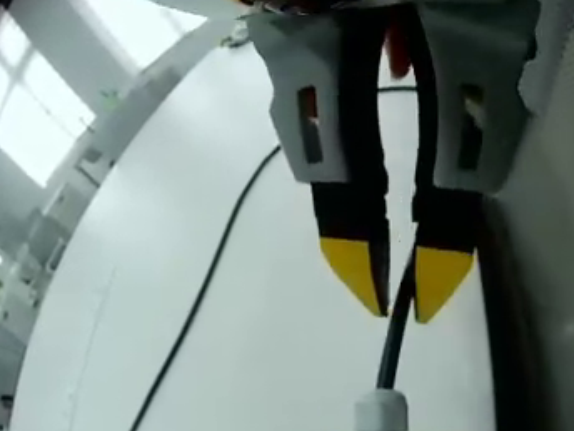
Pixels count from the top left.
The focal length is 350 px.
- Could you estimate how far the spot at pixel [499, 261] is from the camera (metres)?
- 0.204 m
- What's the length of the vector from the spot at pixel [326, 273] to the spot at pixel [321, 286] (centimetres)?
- 1.3 cm
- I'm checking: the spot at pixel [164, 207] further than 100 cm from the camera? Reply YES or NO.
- NO
